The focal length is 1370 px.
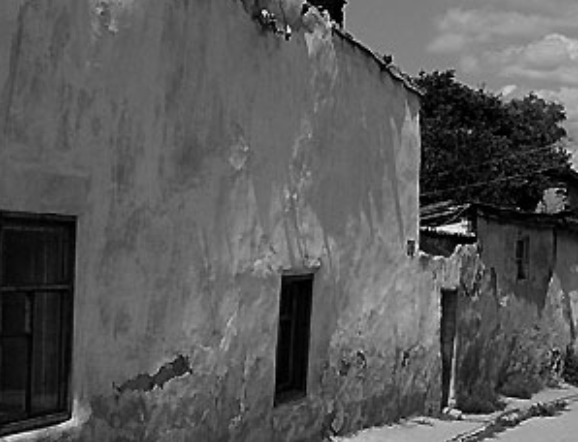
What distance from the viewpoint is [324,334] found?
46.4 feet

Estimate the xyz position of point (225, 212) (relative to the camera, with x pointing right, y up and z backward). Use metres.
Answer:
(-0.52, 0.07, -11.37)

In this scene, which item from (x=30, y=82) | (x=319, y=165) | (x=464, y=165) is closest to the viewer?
(x=30, y=82)

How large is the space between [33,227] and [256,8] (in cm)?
382

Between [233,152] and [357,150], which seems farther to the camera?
[357,150]

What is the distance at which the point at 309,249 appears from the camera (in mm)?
13501

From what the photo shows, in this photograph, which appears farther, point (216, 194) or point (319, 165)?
point (319, 165)

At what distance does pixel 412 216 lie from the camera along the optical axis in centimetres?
1692

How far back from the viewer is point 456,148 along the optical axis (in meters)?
51.9

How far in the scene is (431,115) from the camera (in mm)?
53094

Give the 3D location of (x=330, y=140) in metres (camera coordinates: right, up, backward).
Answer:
(0.43, 0.82, -14.04)

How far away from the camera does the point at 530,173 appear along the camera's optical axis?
50226mm

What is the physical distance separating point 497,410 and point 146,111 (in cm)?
1036

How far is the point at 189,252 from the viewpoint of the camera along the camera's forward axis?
423 inches

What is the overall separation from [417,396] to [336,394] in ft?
9.53

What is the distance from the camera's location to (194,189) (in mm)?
10756

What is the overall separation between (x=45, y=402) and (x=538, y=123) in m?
51.0

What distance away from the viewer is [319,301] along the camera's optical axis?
13938 millimetres

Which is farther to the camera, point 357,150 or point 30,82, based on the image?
point 357,150

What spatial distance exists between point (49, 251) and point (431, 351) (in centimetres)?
929

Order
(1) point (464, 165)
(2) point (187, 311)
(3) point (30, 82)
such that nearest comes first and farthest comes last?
(3) point (30, 82) < (2) point (187, 311) < (1) point (464, 165)

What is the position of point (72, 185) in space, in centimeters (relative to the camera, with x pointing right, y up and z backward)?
(-140, 23, -898)

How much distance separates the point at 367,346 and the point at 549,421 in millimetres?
4255
